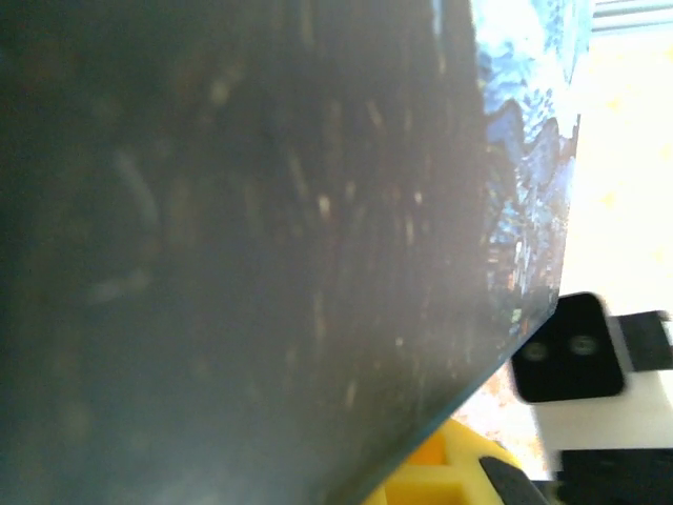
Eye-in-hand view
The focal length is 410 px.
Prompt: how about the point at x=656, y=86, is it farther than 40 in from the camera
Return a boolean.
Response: false

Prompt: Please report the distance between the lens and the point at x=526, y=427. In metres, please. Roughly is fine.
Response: Close to 0.57 m.

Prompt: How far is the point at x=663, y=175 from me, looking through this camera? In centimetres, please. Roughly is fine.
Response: The camera is 56 cm from the point at x=663, y=175.

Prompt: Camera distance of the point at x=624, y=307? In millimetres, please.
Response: 557 mm, roughly.

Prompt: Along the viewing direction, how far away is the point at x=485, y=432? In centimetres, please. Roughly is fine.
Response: Around 59 cm.

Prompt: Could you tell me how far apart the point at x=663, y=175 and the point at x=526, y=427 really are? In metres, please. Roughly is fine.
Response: roughly 0.39 m

